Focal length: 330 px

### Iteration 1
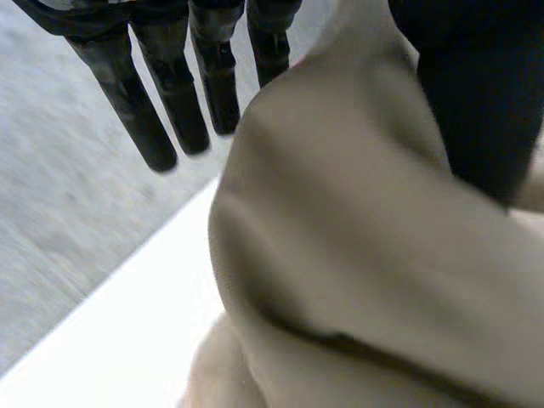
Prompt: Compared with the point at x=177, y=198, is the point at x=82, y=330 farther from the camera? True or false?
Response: False.


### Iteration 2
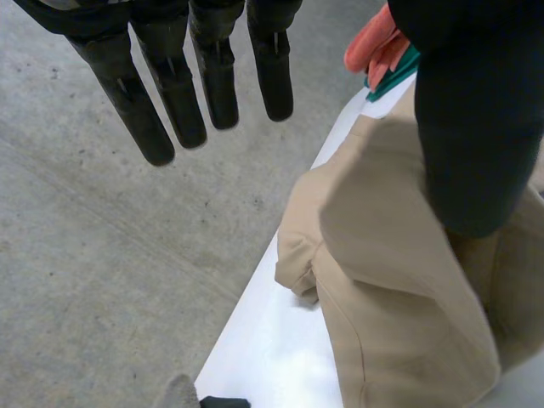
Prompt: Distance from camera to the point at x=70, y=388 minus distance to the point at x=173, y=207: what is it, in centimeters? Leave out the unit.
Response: -15.9

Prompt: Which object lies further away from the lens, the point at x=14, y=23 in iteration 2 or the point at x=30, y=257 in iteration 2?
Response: point at x=14, y=23 in iteration 2


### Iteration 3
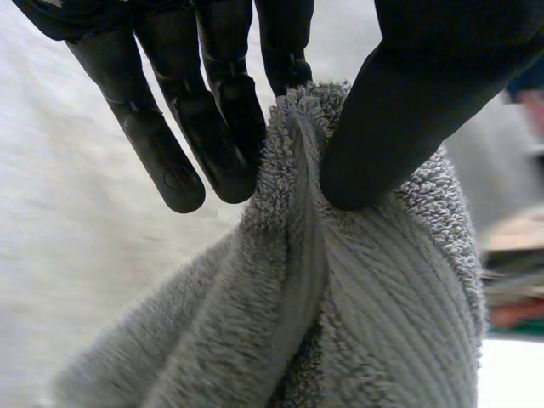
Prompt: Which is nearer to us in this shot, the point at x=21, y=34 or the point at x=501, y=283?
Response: point at x=501, y=283

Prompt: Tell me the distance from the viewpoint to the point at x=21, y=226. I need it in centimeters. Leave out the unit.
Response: 51.6

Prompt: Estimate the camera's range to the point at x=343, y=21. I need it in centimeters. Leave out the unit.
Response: 112.0

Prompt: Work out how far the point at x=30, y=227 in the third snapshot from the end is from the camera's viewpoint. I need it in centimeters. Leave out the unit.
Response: 52.5

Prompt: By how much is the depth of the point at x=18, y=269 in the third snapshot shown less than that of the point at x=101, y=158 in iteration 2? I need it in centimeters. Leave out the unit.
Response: 16.7

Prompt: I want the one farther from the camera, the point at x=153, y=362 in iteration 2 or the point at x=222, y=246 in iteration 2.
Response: point at x=222, y=246 in iteration 2

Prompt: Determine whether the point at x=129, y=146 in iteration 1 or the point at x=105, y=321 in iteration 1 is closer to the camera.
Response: point at x=105, y=321 in iteration 1

